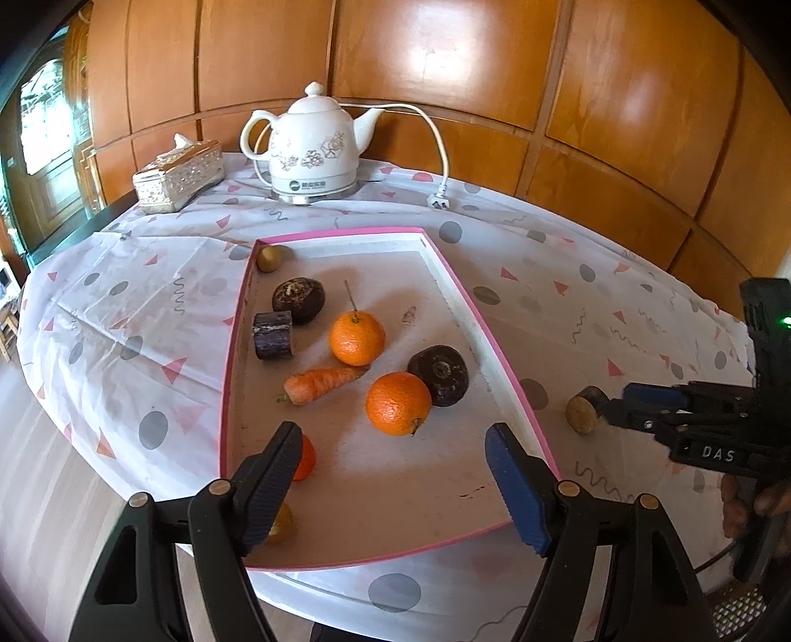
is the orange at <399, 400> thinner than 9 cm across
Answer:
yes
Do you think the orange at <399, 400> or the white ceramic kettle is closer to the camera?
Answer:
orange
the depth at the shallow pink-rimmed cardboard tray (centimetres)? Leave out the unit.
Answer:
16.4
